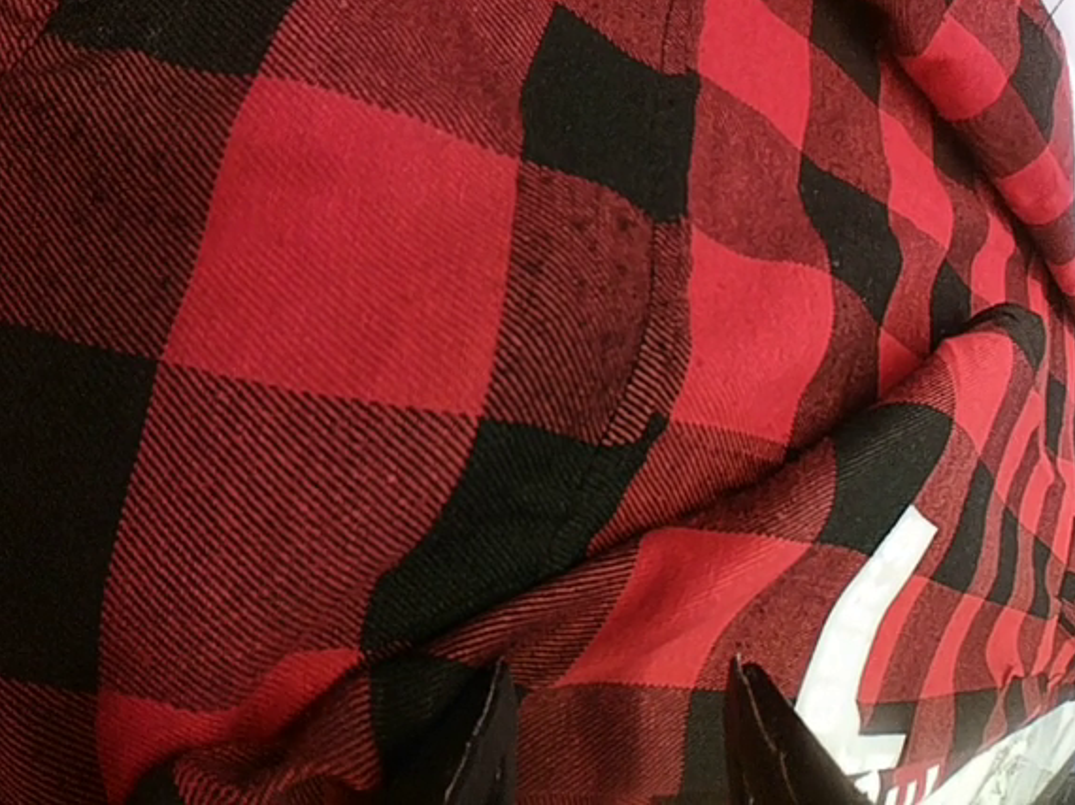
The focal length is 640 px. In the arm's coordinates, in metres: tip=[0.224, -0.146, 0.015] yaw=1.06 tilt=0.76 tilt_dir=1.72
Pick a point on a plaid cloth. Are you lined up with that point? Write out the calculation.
Plaid cloth: at (523, 281)
Going straight down, the gripper lands at: (613, 691)
Error right in the picture ~ -0.015 m
Error up in the picture ~ 0.064 m
Picture right, in the arm's axes = (cos(yaw), sin(yaw)) = (cos(1.06), sin(1.06)) = (0.489, 0.872)
Picture up, in the arm's axes = (-sin(yaw), cos(yaw)) = (-0.872, 0.489)
Move = error right * picture right + error up * picture up = -0.015 * (0.489, 0.872) + 0.064 * (-0.872, 0.489) = (-0.063, 0.018) m
Goal = tip + move = (0.224, -0.146) + (-0.063, 0.018) = (0.161, -0.128) m
Length of the move = sqrt((-0.063)**2 + 0.018**2) = 0.066 m
Lined up (within 0.02 m)? 0.066 >= 0.02, so no
